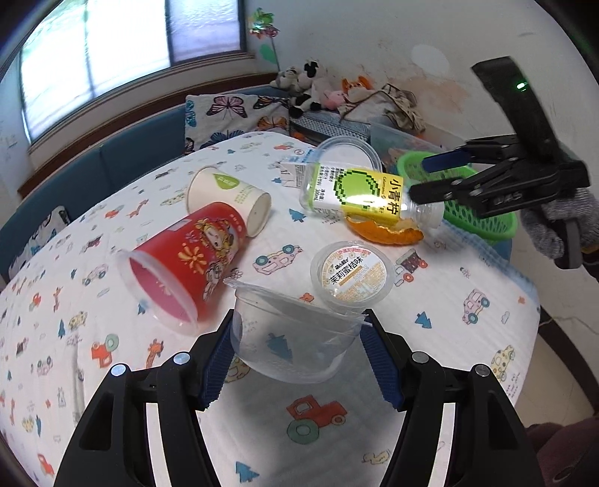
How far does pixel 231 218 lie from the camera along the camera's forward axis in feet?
0.694

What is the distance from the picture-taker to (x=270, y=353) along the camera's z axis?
0.097m

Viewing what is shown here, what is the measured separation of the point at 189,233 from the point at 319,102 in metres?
1.267

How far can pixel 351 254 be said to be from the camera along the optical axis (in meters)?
0.202

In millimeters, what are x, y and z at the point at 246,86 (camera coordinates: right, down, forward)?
(-366, -1183, 1278)

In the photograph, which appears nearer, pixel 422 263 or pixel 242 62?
pixel 422 263

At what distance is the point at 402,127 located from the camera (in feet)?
2.986

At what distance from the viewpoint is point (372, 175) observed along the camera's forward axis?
0.232 m

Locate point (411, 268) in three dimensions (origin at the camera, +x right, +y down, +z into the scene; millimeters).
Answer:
(120, 15, 225)

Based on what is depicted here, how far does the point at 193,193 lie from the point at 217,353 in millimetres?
206

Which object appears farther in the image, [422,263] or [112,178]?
[112,178]

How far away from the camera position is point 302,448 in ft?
0.392

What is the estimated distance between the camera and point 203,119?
93.0 centimetres

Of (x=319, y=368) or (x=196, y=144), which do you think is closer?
(x=319, y=368)

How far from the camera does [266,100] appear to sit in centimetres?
107.8

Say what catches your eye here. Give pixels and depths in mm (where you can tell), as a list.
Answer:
- clear plastic cup (292, 348)
- sealed jelly cup (352, 277): 193 mm
- bottle (359, 195): 233 mm
- red cup (187, 259): 155 mm
- white paper cup (232, 195): 227 mm
- patterned tablecloth (318, 442): 122 mm

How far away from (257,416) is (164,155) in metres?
1.235

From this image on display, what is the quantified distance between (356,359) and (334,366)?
0.230 feet
